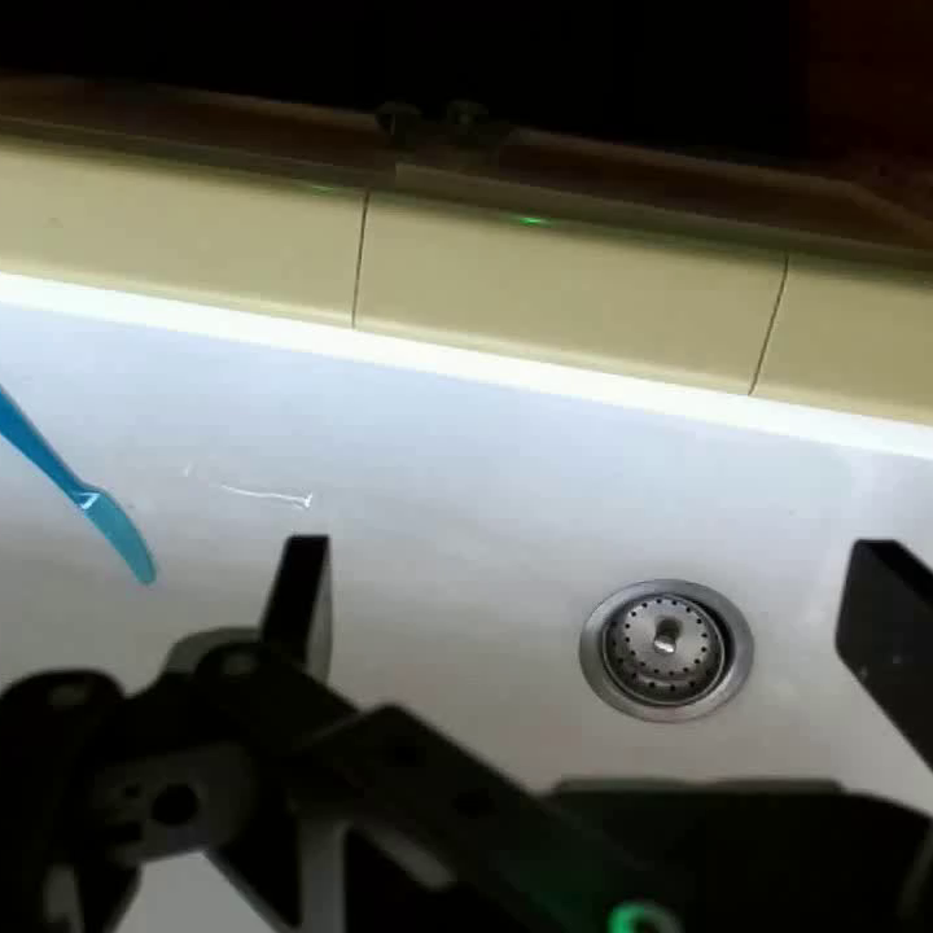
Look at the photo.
Operator: If you stood in front of the camera facing into its lens, which hand would be on the side of the drain: right or left?
Robot: left
Operator: Poking the drain so it moves toward the image's vertical centre line: left or right side?
Robot: right
